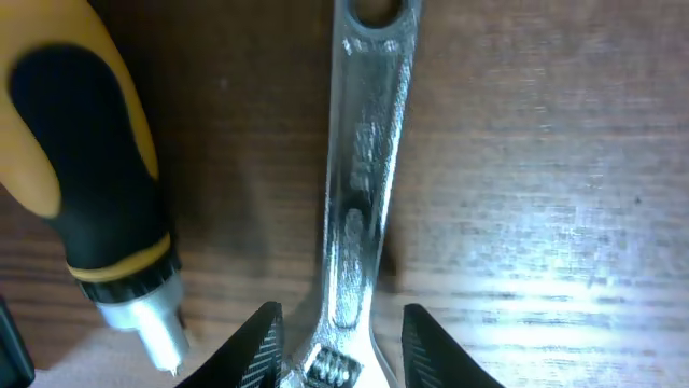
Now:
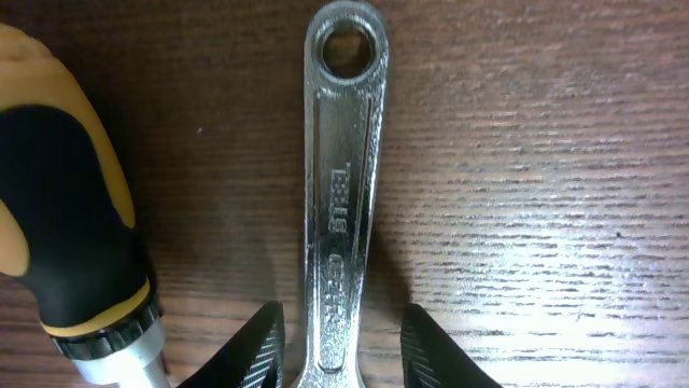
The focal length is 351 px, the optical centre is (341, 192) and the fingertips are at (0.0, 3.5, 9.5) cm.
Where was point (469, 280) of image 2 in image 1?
[485, 241]
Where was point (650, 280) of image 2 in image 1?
[665, 247]
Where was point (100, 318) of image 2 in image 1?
[121, 264]
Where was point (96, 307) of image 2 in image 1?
[118, 253]
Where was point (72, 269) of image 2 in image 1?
[98, 216]
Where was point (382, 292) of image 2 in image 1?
[398, 251]
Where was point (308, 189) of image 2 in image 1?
[330, 144]
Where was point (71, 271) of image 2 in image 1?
[97, 217]
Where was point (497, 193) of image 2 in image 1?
[519, 153]
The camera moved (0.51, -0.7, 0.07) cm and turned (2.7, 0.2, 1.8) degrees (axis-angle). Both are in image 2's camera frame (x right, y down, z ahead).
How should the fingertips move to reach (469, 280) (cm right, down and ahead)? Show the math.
Match in image 1: (485, 241)
Lens distortion: small
With the camera's turn undone = (485, 241) rotated by (-2.7, -0.2, -1.8) degrees = (486, 253)
Disparity in y = 253 - 280 = -27 px
Pixels from centre = 253 - 192 = 61 px
Depth = (focal length * move down - pixels from centre * move ahead) / disparity = (351 * (-0.7) - 61 * 0.07) / (-27) = (-245.7 - 4.27) / (-27) = -249.97 / (-27) = 9.3 cm
Right of the camera = (x - centre x) * depth / focal length = (469 - 341) * 9.3 / 351 = 3.4 cm
Down from the camera = (y - centre y) * depth / focal length = (280 - 192) * 9.3 / 351 = 2.3 cm
Offset = (right, down, depth) - fingertips = (3.4, 2.3, 9.3) - (0.0, 3.5, 9.5) = (3.4, -1.2, -0.2) cm
Between the fingers? maybe
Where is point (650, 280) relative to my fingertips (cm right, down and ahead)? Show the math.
Match in image 1: (665, 247)
Lens distortion: small
With the camera's turn undone = (665, 247) rotated by (-2.7, -0.2, -1.8) degrees = (667, 254)
Disparity in y = 254 - 280 = -26 px
Pixels from centre = 254 - 192 = 62 px
Depth = (focal length * move down - pixels from centre * move ahead) / disparity = (351 * (-0.7) - 62 * 0.07) / (-26) = (-245.7 - 4.34) / (-26) = -250.04 / (-26) = 9.6 cm
Right of the camera = (x - centre x) * depth / focal length = (650 - 341) * 9.6 / 351 = 8.5 cm
Down from the camera = (y - centre y) * depth / focal length = (280 - 192) * 9.6 / 351 = 2.4 cm
Offset = (right, down, depth) - fingertips = (8.5, 2.4, 9.6) - (0.0, 3.5, 9.5) = (8.5, -1.1, 0.1) cm
Between the fingers? no
